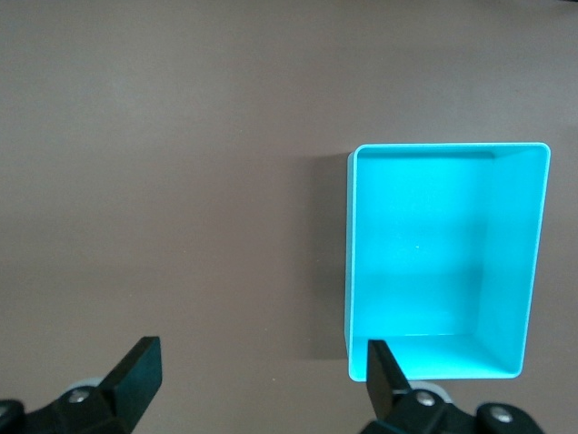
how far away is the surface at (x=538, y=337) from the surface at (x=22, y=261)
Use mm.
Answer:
837 millimetres
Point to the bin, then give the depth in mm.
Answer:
(x=433, y=255), 544 millimetres
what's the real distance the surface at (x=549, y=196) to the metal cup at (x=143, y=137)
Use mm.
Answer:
can't see any metal cup
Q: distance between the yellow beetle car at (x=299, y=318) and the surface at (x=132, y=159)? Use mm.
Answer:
can't see any yellow beetle car
